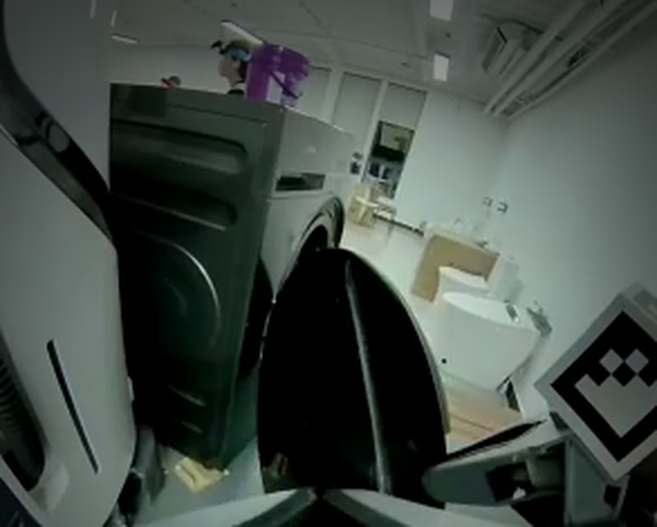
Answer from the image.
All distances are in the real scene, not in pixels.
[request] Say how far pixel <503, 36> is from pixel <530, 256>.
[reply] 2.18 meters
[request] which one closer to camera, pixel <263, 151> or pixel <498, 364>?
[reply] pixel <263, 151>
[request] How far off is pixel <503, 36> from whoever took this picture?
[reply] 2.93 meters
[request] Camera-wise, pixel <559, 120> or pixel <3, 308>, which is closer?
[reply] pixel <3, 308>
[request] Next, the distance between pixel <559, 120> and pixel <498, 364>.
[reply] 2.56 meters
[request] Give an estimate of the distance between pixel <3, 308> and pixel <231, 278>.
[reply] 0.36 meters
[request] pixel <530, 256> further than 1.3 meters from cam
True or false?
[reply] true
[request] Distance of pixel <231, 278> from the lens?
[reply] 0.56 meters
